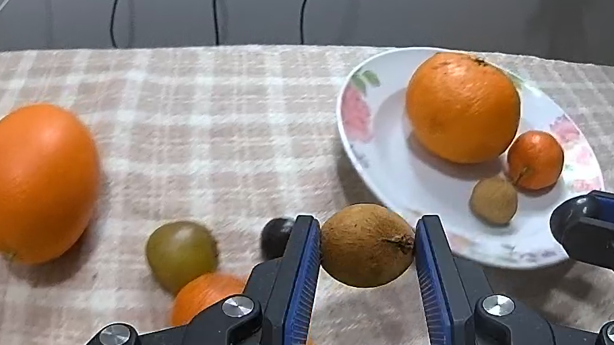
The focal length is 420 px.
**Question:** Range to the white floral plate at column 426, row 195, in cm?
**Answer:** 23.8 cm.

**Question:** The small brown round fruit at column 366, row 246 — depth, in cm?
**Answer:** 11.5 cm.

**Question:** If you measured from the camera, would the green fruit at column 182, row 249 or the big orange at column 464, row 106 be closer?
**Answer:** The green fruit.

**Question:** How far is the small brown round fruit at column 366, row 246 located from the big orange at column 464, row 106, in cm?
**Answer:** 13.2 cm.

